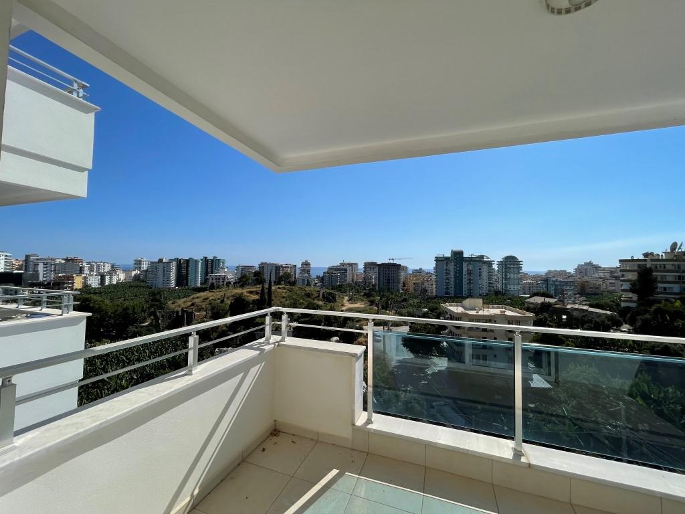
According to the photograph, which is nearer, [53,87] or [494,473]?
[494,473]

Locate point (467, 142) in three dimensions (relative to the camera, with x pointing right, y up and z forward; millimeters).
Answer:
(883, 803, 1943)

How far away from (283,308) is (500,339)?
1629mm

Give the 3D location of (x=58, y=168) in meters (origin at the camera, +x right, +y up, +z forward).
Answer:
(-3.86, 1.20, 3.75)

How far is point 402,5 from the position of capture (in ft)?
3.33

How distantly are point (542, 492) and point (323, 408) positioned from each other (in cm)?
138

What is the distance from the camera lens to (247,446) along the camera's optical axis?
1.87m

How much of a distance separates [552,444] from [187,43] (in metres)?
2.93

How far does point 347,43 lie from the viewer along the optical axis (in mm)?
1184

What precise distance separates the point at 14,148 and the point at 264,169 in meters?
3.22

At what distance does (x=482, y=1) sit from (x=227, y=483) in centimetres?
262

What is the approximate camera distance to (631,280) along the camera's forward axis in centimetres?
719

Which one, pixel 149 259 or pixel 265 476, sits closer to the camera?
pixel 265 476

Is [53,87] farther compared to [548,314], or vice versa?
[548,314]

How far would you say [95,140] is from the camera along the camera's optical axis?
13.9 ft

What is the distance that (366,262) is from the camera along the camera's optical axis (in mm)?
14039

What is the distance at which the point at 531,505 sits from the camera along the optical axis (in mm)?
1510

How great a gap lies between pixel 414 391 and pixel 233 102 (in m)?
2.27

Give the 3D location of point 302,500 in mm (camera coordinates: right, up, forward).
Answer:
(-219, -1340, 1521)

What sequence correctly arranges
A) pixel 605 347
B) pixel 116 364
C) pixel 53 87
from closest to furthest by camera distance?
pixel 605 347, pixel 53 87, pixel 116 364

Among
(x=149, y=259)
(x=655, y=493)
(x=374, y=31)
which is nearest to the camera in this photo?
(x=374, y=31)

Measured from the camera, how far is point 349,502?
1507mm

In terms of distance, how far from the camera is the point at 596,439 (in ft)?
5.41
